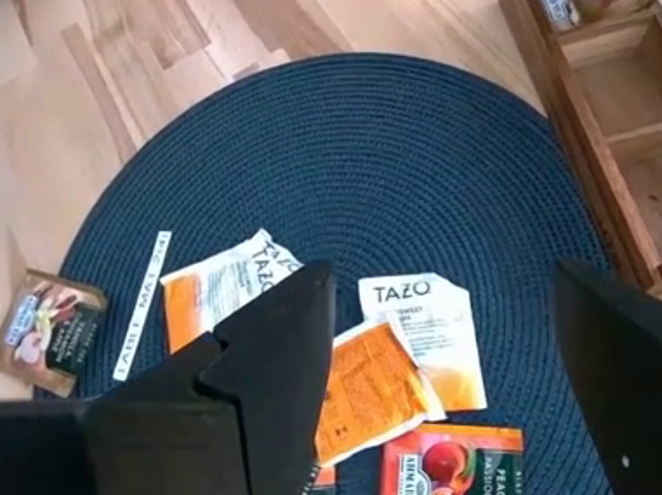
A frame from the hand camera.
how much sideways and how much vertical for the gripper to target the white Tazo sachet at 416,325
Give it in millimeters. Return JSON. Count left and up as positive.
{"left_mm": 1, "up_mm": -137}
How far must the end effector move forward until its tips are level with the white Tazo sachet at 416,325 (millimeters)? Return JSON.
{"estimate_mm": 182}
